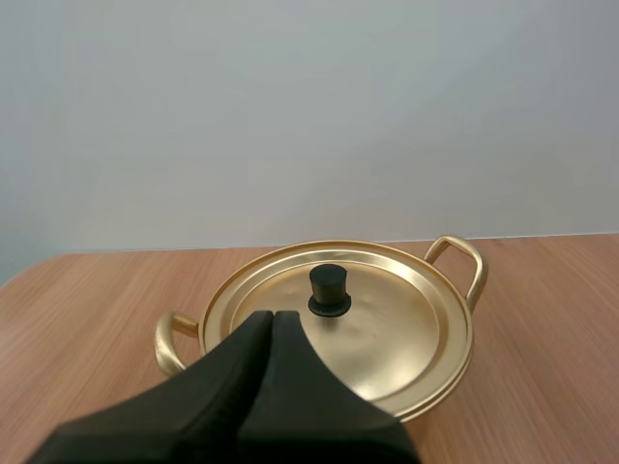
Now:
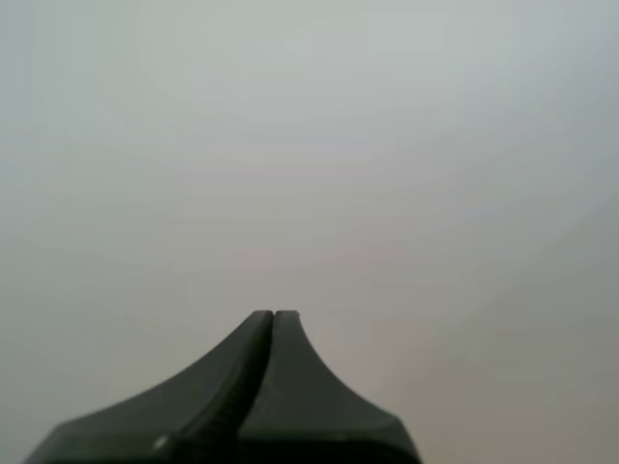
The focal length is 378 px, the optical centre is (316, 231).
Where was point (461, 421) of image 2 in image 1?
[492, 168]
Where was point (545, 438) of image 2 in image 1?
[586, 196]
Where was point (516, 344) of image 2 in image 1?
[589, 62]
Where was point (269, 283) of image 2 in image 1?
out of view
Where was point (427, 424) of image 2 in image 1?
[450, 169]
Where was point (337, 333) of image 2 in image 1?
[348, 25]
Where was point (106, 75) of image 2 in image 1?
out of view
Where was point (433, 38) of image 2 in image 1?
out of view
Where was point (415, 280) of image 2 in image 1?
out of view
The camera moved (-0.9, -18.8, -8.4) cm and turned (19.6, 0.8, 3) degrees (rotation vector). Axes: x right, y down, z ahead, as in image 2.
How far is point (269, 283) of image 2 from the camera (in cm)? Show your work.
Match in image 1: out of view, so can't triangulate
Depth ≈ 44.9 cm
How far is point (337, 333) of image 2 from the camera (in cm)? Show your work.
Match in image 1: (348, 25)
Lens distortion: small
Without the rotation = (348, 25) rotated by (-19.6, -0.8, -3) degrees = (333, 170)
Parallax in y = 170 - 333 = -163 px
Pixels from centre = 170 - 231 = -61 px
Depth = (focal length * move down - pixels from centre * move ahead) / parallax = (378 * (-18.8) - (-61) * (-8.4)) / (-163) = (-7106.4 - 512.4) / (-163) = -7618.8 / (-163) = 46.7 cm
